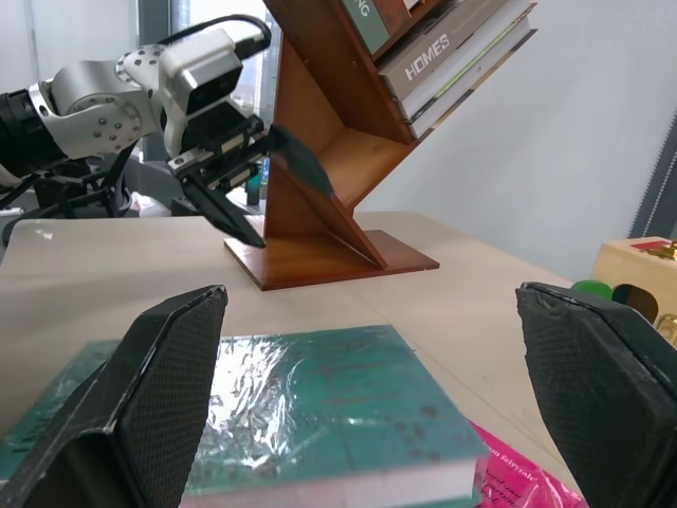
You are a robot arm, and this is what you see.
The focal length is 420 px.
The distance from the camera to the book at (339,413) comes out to 22.9 centimetres.
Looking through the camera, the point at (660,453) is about 5.6 centimetres away.
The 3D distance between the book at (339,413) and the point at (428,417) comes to 5.1 centimetres.
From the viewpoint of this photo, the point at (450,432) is 22.4 centimetres away.
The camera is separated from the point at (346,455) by 20.3 centimetres.
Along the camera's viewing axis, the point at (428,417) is 23.2 centimetres out.
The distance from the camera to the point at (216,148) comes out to 29.1 centimetres.
